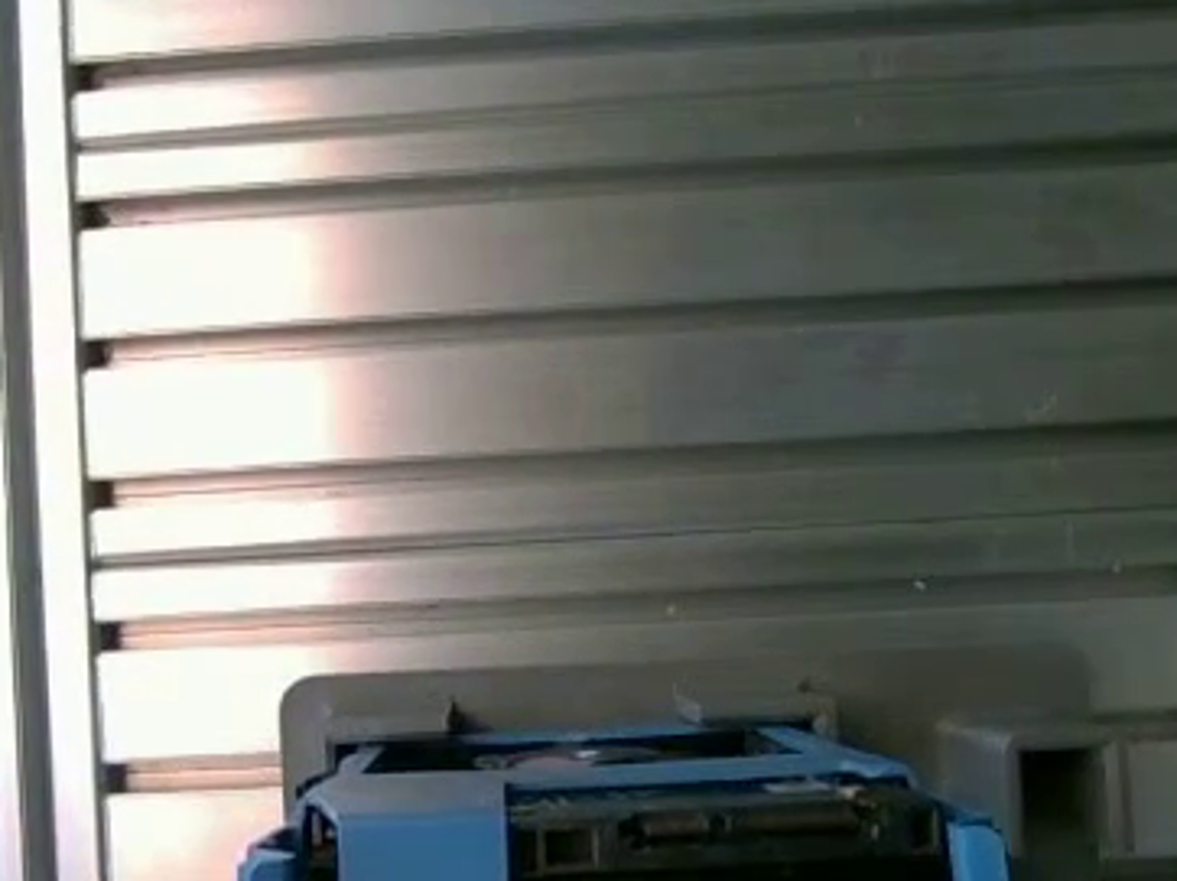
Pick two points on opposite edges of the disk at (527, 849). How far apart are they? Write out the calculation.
Real span ~ 11.3 cm
Edge pixels: (240, 859), (1001, 835)
Span in pixels = sqrt((1001 - 240)**2 + (859 - 835)**2) = 761 px
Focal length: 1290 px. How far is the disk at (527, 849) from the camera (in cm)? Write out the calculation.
Distance from the camera = focal length * real span / span in pixels = 1290 * 11.3 / 761 = 19.2 cm
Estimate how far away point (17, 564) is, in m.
0.362
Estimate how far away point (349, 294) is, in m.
0.359
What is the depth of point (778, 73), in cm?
35.5
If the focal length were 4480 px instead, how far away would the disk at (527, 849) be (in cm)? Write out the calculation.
Distance from the camera = focal length * real span / span in pixels = 4480 * 11.3 / 761 = 66.5 cm
